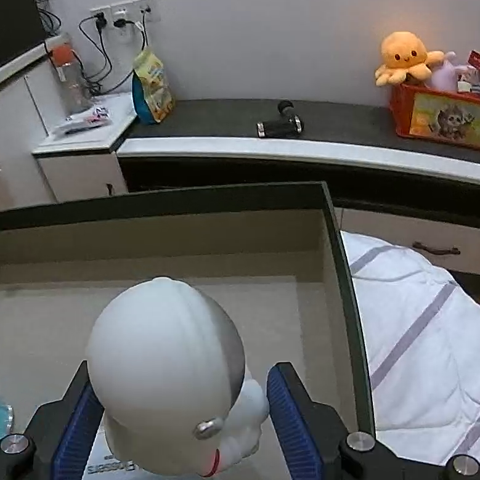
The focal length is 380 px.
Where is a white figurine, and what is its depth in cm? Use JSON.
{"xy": [169, 377], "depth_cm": 8.7}
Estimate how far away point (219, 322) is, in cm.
9.6
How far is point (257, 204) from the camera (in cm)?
22.5
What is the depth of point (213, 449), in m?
0.104
